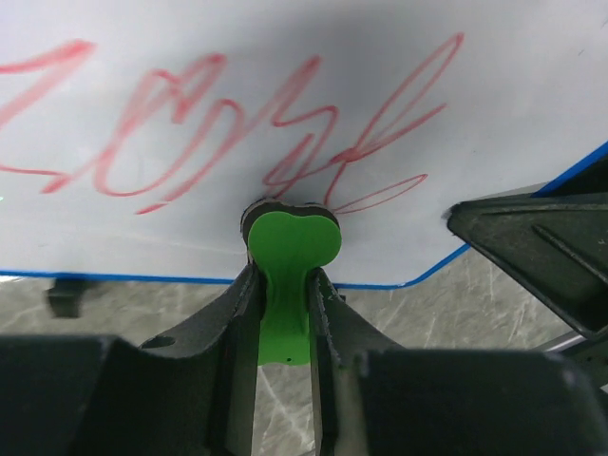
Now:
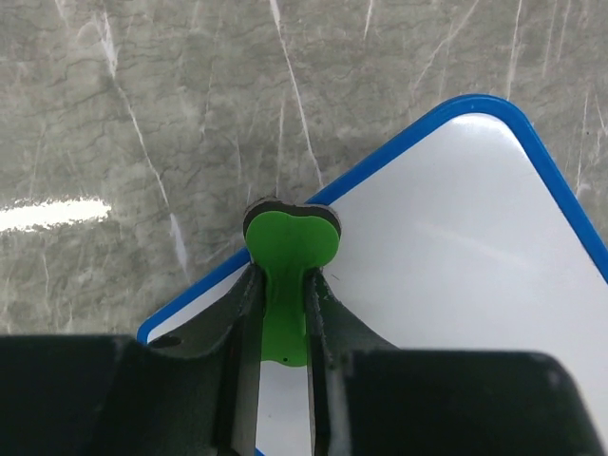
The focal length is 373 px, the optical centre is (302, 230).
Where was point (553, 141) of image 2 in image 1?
out of view
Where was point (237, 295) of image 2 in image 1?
on the gripper
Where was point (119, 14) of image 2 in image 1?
out of view
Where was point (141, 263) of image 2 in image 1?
out of view
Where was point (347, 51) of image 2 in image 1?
out of view
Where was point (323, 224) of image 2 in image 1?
moved
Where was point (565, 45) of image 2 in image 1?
out of view
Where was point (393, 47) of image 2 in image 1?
out of view
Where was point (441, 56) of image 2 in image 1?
out of view
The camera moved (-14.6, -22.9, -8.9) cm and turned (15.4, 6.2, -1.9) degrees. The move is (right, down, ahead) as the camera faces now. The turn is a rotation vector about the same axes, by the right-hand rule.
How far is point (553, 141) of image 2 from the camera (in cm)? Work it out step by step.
Match in image 1: out of view, so can't triangulate
Depth: about 34.5 cm
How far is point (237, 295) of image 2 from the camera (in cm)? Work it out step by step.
Match in image 1: it moves with the camera, so can't triangulate
Depth: about 10.8 cm
